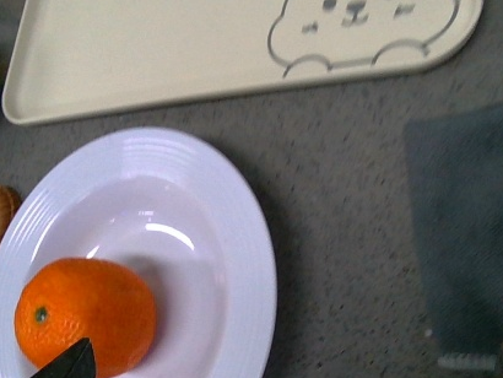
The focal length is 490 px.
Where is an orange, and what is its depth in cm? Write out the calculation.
Position in the image: (77, 297)
Endpoints: (18, 303), (154, 331)
Apparent span = sqrt((154 - 18)**2 + (331 - 303)**2) = 139 px
True span ~ 7.5 cm
Distance from the camera = focal length * true span / apparent span = 490 * 7.5 / 139 = 26.4 cm
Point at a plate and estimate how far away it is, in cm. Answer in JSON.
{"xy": [149, 199], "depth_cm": 31.4}
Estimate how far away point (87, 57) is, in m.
0.405
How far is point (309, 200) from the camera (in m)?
0.281
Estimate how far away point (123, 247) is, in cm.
32.9
